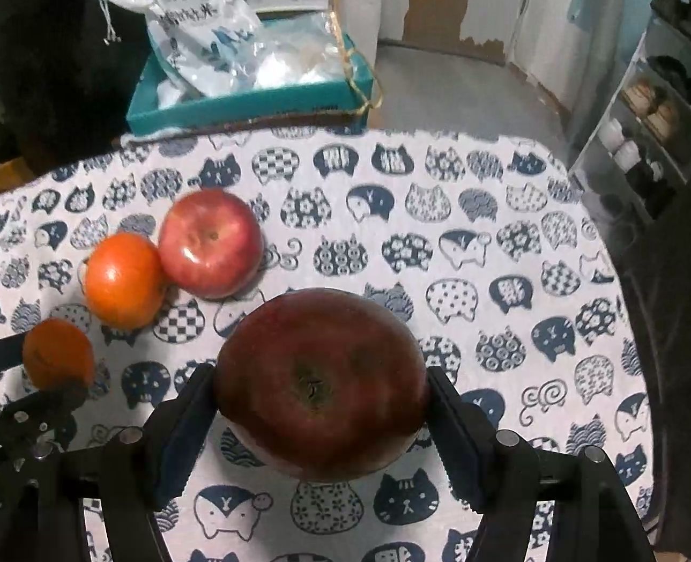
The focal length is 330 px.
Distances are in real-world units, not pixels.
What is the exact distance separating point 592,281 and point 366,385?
0.843 ft

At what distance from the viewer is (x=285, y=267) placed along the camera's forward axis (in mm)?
244

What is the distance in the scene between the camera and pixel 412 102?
1.022m

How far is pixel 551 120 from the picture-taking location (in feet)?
3.643

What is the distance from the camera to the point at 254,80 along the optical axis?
15.56 inches

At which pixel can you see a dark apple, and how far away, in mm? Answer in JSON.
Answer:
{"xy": [320, 382], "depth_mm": 86}

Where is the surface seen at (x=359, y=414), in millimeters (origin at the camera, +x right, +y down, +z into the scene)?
(4, 36, 85)

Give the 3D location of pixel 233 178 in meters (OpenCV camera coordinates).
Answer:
(-0.096, -0.089, 0.265)

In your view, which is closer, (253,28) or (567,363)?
(567,363)

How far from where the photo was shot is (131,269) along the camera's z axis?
0.171 m

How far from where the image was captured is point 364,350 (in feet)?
0.301

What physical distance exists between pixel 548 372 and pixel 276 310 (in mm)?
211

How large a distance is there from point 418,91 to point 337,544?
4.228 ft

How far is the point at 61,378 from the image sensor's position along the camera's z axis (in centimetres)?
11.3

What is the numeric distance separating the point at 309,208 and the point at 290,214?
0.052 ft

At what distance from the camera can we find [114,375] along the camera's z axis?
0.189 meters

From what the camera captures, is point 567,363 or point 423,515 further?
point 567,363

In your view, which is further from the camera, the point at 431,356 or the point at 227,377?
the point at 431,356
